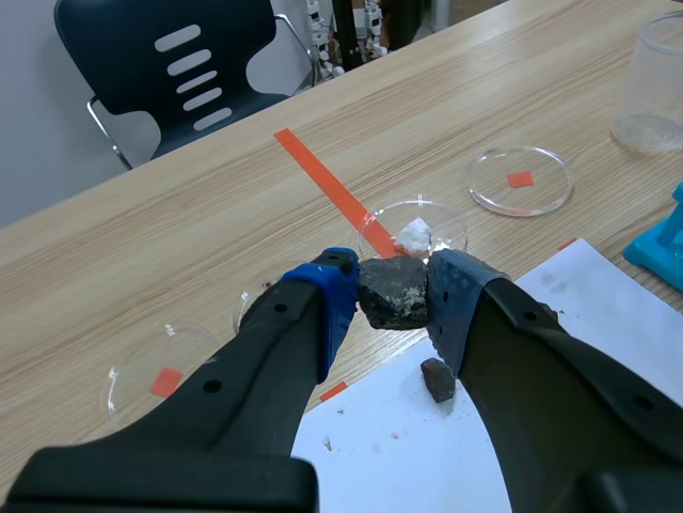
**Question:** Work out how far the mineral at <394, 300> is from the camera's viewpoint. Measure in mm. Just the number.
**Answer:** 134

**Question:** More than 400 millimeters between the camera and pixel <105, 51>? Answer yes or no.
**Answer:** yes

**Question:** Checking: how far is pixel <470, 350> from my camera right now? Measure in mm. Just the number.
**Answer:** 115

**Question:** Pixel <299, 80> — depth? Measure in mm. Just the number.
**Answer:** 1905

**Question:** Relative to the camera, is pixel <282, 231> farther off than pixel <553, 351>? Answer yes or no.
**Answer:** yes

**Question:** closest to cam between pixel <479, 138> and pixel <231, 362>?
**Answer:** pixel <231, 362>

**Question:** Not the pixel distance, the real one: how far is the mineral at <394, 300> from pixel <231, 362>? Measure in mm. Just the number.
**Answer:** 66

**Question:** Pixel <282, 231> is how far from pixel <470, 350>? Measure in mm. Just the number.
**Answer:** 302

